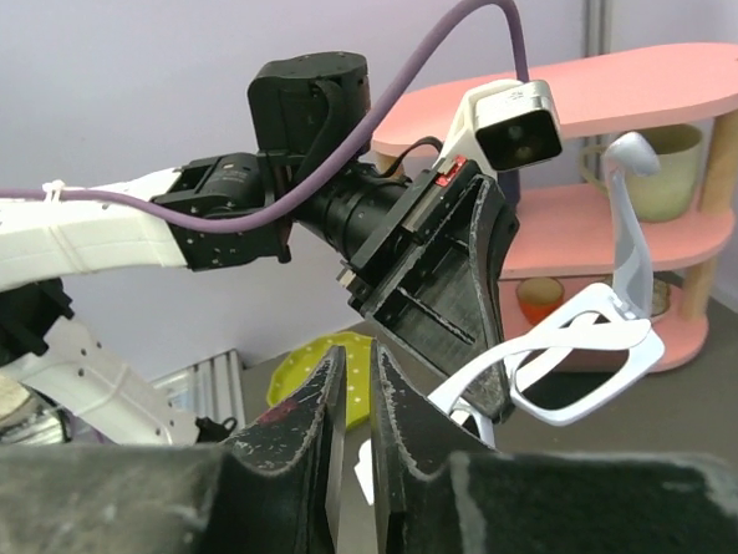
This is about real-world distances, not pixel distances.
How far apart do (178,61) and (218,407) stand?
0.508 meters

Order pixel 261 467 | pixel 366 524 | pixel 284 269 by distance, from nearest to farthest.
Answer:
pixel 261 467, pixel 366 524, pixel 284 269

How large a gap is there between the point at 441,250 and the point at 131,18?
54.5cm

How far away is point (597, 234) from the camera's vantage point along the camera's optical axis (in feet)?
1.888

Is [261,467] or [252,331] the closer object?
[261,467]

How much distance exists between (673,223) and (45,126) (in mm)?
774

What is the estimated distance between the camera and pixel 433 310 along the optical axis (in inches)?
9.97

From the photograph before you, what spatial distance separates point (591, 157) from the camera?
2.015 feet

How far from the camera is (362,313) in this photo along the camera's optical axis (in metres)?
0.259

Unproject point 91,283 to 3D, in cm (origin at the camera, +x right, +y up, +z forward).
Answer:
(-42.4, -1.0, 74.1)

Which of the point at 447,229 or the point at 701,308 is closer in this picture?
the point at 447,229

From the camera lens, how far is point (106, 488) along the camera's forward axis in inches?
1.24

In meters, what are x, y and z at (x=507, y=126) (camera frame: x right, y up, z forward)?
(0.075, 0.081, 0.264)

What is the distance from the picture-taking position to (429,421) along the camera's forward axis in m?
0.089

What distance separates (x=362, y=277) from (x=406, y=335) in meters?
0.038

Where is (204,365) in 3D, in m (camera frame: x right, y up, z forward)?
(-0.294, -0.158, 0.868)

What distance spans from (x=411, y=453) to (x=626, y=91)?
0.516 m

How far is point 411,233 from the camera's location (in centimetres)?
25.6

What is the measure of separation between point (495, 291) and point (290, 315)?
0.660m

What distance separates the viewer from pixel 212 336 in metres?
0.857

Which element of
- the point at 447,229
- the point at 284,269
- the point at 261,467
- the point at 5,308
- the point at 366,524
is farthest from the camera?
the point at 284,269

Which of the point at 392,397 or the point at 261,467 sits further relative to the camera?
the point at 392,397

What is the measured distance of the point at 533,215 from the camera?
63.8 cm
